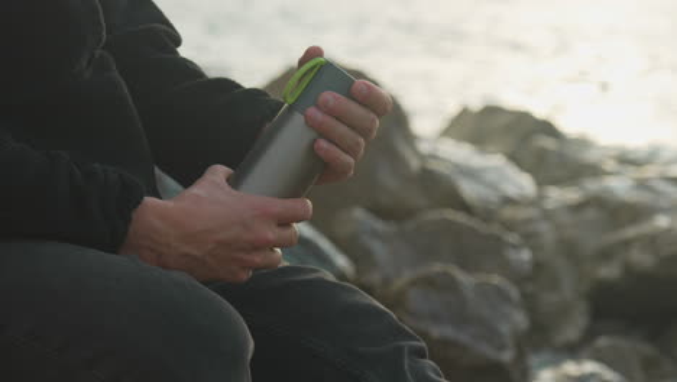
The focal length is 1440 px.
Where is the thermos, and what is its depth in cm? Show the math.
Position in the image: (291, 136)
Edge pixels: (261, 194), (330, 61)
Size in pixels = √((330 - 261)² + (194 - 61)²) = 150 px
True size ≈ 13.9 cm
Depth = focal length × true size / size in pixels = 1440 × 13.9 / 150 = 133.4 cm
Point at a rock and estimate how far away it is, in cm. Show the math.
Position in the image: (427, 246)
Edge pixels: (336, 242), (530, 252)
Size in pixels = √((530 - 336)² + (252 - 242)²) = 194 px
True size ≈ 60.6 cm
Depth = focal length × true size / size in pixels = 1440 × 60.6 / 194 = 449.8 cm
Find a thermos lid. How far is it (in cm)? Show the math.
Position in the image: (316, 83)
Edge pixels: (282, 97), (346, 73)
Size in pixels = √((346 - 282)² + (97 - 73)²) = 68 px
True size ≈ 6.3 cm
Depth = focal length × true size / size in pixels = 1440 × 6.3 / 68 = 133.4 cm
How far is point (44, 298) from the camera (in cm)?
116.2
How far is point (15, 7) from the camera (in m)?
1.29
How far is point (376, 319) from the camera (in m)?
1.39
